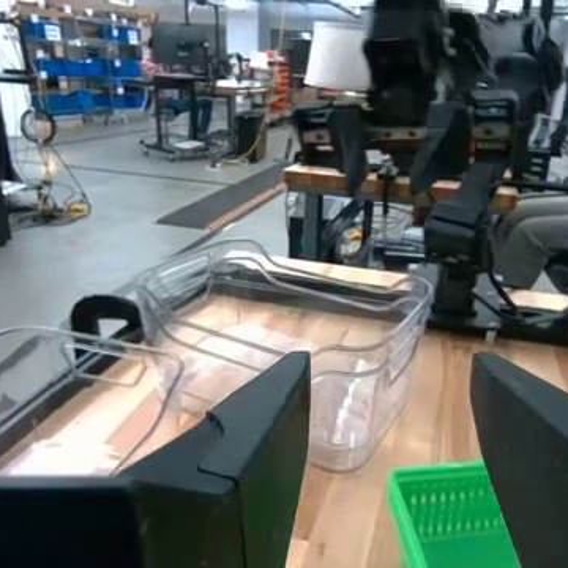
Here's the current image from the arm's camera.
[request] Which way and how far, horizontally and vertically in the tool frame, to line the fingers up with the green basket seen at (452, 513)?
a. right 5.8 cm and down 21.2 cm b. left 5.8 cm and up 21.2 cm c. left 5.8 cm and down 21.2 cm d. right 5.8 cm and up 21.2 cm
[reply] a
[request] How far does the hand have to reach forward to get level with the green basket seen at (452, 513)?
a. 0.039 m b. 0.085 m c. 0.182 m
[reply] c
